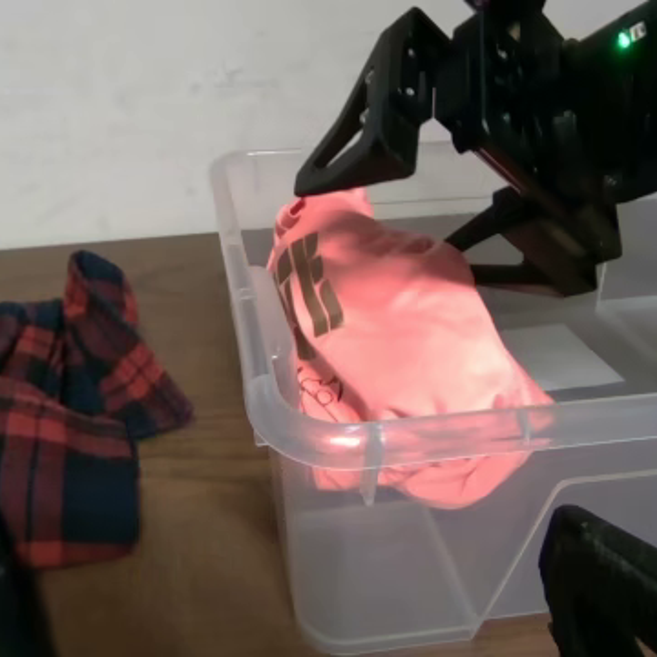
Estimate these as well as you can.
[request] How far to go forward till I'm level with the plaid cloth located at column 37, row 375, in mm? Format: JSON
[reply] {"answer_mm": 218}
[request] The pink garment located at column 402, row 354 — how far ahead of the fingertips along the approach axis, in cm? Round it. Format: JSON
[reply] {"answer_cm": 15}
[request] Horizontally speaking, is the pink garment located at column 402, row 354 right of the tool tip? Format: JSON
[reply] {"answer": true}
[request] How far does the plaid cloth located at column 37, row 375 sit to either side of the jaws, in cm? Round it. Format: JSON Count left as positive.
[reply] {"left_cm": 12}
